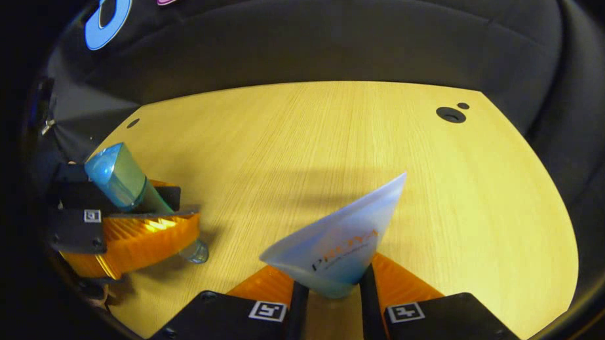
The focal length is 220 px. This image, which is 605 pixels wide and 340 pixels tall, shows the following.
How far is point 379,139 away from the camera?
0.287 metres

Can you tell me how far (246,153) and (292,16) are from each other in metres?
0.314

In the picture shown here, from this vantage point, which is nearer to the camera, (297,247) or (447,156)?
(297,247)

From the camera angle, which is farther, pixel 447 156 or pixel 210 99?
pixel 210 99

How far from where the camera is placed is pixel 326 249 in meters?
0.083

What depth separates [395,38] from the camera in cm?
30.9

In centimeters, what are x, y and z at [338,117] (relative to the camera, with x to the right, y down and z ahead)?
(6.0, -10.1, 34.1)

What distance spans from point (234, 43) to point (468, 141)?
1.690 feet

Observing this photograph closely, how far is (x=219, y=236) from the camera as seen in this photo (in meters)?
0.220

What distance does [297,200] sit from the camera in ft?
0.786

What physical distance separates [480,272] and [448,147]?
0.203m

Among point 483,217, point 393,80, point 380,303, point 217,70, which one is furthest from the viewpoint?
point 217,70

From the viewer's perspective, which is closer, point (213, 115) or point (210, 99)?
point (213, 115)

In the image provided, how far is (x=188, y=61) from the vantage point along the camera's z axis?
0.421m

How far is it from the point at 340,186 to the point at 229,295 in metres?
0.188

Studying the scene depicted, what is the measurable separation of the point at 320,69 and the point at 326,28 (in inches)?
4.46

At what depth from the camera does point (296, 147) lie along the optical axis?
0.306 m

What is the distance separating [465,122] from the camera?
280 mm

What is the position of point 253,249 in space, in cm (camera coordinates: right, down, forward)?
(-5.3, 9.5, 20.4)

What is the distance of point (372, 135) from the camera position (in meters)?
0.294

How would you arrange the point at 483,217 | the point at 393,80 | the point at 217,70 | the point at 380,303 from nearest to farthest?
1. the point at 380,303
2. the point at 483,217
3. the point at 393,80
4. the point at 217,70

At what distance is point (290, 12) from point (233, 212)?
0.408 meters

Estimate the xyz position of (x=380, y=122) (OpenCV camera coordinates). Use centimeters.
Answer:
(12.5, -8.8, 31.5)
